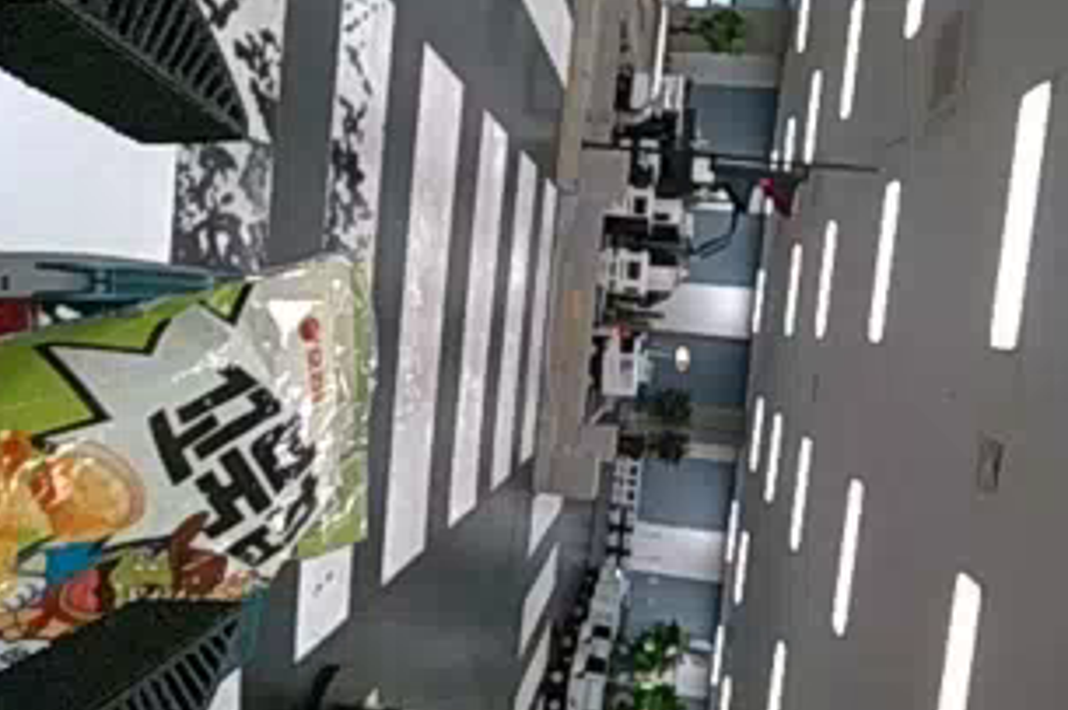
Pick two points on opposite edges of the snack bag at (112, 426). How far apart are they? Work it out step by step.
True size ≈ 11.2 cm
Opposite edges: (87, 323), (153, 595)
Apparent size = √((153 - 87)² + (595 - 323)²) = 280 px
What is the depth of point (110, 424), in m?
0.271
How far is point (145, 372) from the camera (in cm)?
27.6
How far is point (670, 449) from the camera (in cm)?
1351.8
